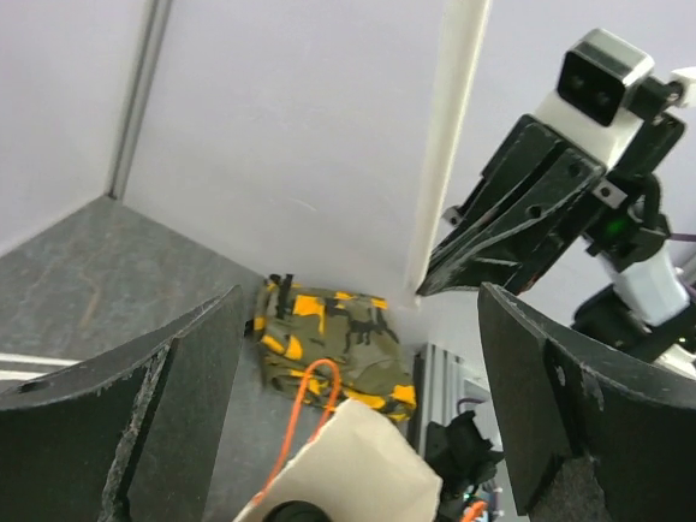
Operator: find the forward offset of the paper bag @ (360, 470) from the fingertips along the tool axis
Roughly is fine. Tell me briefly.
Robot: 4 centimetres along the approach axis.
